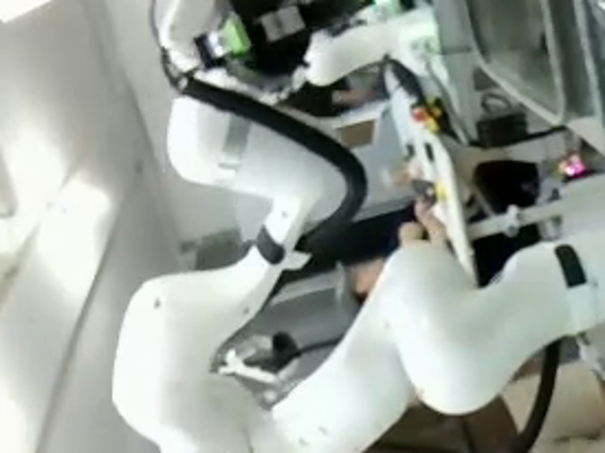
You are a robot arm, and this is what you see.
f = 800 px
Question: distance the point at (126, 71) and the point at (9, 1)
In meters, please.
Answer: 2.07m

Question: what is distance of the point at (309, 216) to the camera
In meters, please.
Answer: 0.81m

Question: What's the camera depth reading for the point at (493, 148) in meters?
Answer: 2.48m

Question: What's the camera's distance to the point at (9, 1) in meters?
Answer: 4.16m

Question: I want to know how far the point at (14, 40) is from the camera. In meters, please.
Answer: 4.15m

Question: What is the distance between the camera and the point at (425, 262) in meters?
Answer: 0.85m

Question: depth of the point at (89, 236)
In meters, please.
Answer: 4.58m

